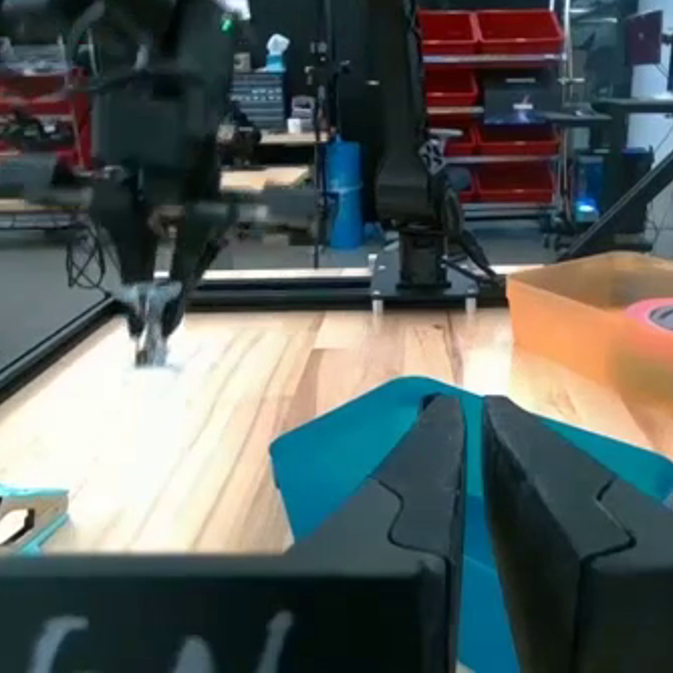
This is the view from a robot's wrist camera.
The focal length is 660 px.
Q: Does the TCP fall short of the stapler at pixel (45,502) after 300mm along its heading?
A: no
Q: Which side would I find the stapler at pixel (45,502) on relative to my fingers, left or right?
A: left
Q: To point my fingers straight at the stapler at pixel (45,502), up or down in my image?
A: down
